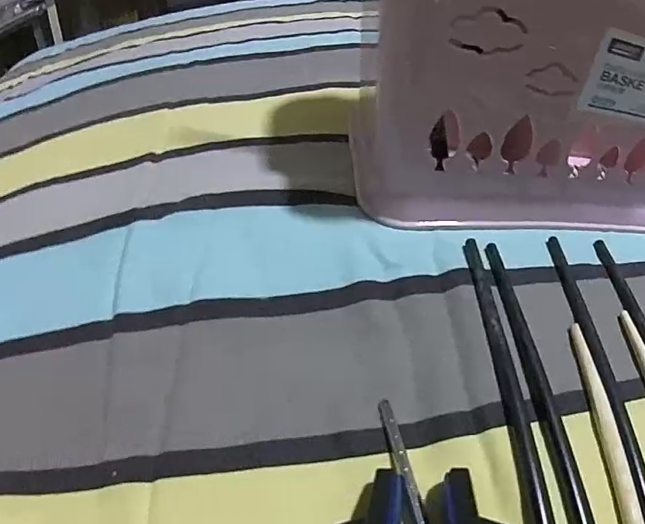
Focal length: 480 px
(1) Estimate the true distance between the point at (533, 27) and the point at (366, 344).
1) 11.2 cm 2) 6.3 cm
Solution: 1
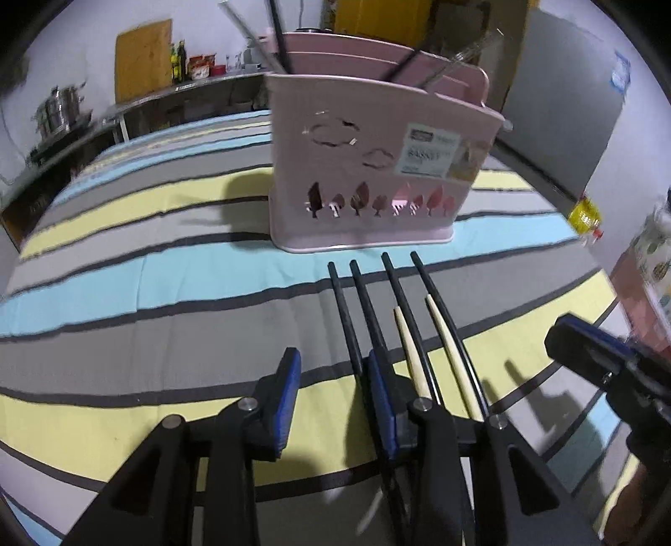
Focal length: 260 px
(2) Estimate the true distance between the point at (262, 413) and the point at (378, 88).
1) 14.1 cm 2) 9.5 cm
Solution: 1
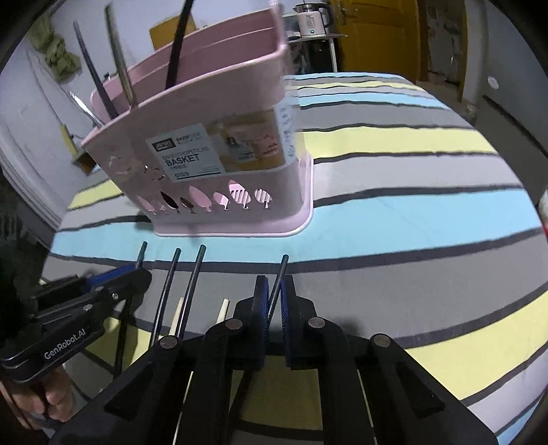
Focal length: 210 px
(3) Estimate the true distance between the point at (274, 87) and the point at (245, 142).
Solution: 2.8 cm
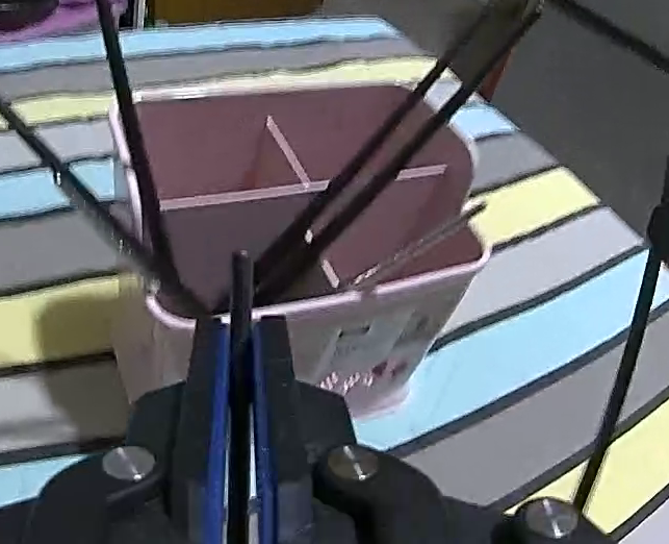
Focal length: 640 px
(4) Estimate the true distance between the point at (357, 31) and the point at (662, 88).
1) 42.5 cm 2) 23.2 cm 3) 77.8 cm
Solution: 3
